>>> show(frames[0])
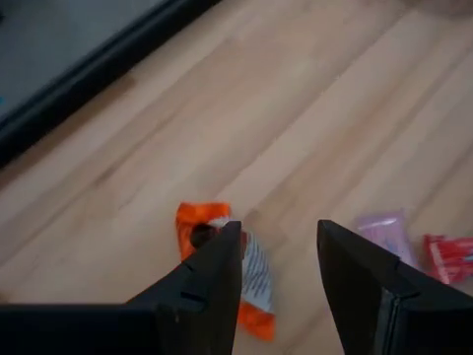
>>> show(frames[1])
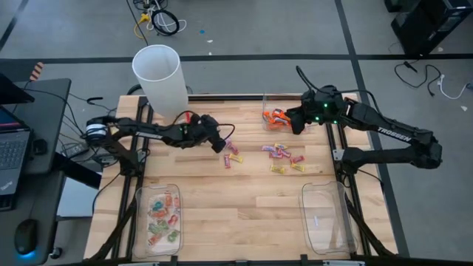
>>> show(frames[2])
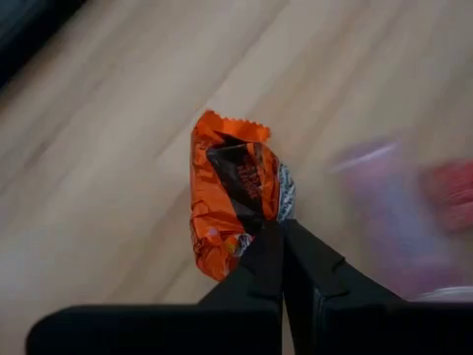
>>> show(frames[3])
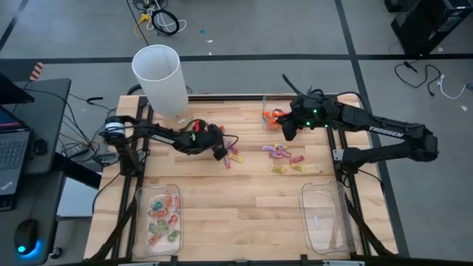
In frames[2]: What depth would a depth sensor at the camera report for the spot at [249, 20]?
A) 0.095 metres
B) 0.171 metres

B) 0.171 metres

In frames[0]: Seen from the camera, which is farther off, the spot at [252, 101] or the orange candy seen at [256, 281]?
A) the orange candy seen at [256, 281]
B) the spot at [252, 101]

B) the spot at [252, 101]

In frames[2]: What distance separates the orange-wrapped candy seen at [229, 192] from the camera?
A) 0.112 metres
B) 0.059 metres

A) 0.112 metres

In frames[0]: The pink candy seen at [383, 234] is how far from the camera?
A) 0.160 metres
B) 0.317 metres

A) 0.160 metres

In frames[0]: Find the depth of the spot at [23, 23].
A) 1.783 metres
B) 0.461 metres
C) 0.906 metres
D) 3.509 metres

A) 1.783 metres

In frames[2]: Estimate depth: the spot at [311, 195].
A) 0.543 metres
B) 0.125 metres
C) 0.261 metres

B) 0.125 metres

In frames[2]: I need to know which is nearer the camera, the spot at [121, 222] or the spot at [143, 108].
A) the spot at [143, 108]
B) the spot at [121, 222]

B) the spot at [121, 222]

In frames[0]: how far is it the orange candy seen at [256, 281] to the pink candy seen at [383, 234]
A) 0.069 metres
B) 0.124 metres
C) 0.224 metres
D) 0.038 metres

A) 0.069 metres

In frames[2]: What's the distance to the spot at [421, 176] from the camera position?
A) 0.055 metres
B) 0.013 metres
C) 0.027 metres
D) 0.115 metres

D) 0.115 metres

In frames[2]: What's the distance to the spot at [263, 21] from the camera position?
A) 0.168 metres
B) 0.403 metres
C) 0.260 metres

A) 0.168 metres

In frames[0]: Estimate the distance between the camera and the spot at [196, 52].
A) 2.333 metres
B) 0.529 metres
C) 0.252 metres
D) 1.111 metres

C) 0.252 metres

